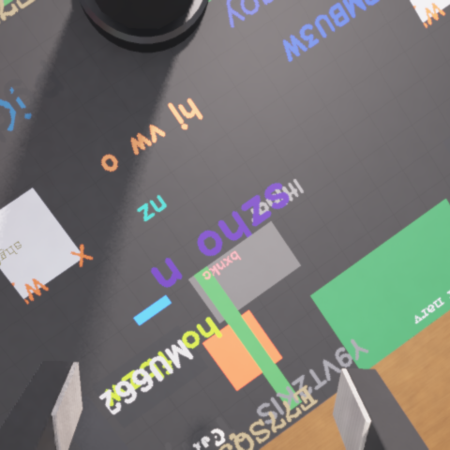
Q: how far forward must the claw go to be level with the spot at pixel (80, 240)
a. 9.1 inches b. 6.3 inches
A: b
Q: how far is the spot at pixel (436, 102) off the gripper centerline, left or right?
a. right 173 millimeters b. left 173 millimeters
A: a
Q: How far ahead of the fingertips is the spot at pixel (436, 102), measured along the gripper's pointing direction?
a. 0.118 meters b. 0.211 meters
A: b
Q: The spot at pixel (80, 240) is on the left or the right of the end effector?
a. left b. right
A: a
